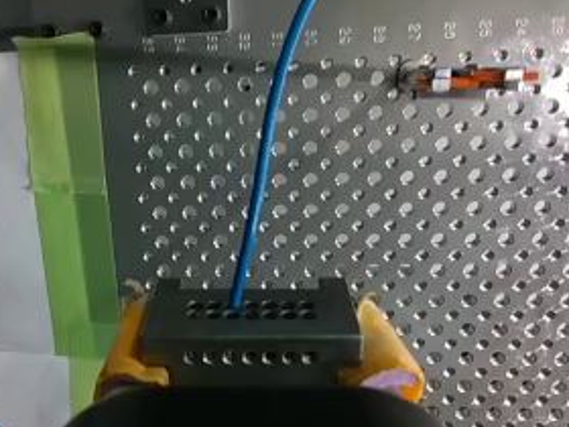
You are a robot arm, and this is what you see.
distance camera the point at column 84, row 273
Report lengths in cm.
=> 41.1
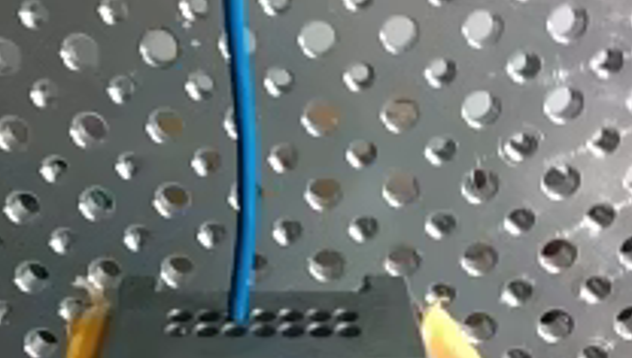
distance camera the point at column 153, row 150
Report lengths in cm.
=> 23.5
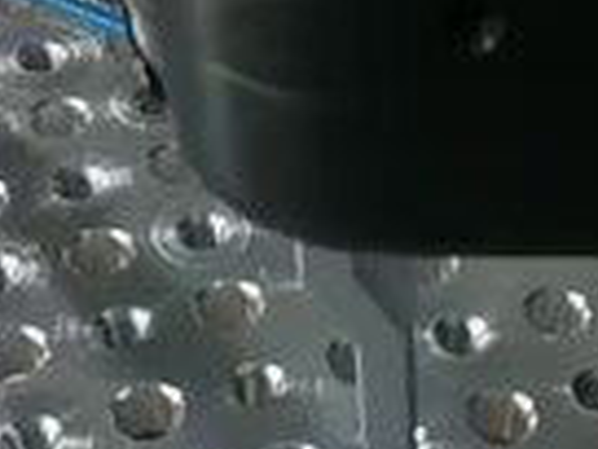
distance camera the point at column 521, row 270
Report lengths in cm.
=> 18.5
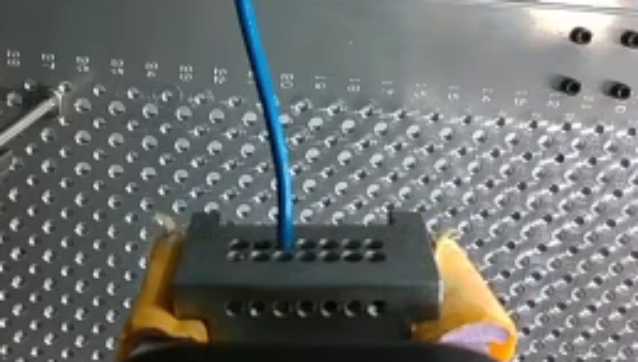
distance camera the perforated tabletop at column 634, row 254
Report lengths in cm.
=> 48.5
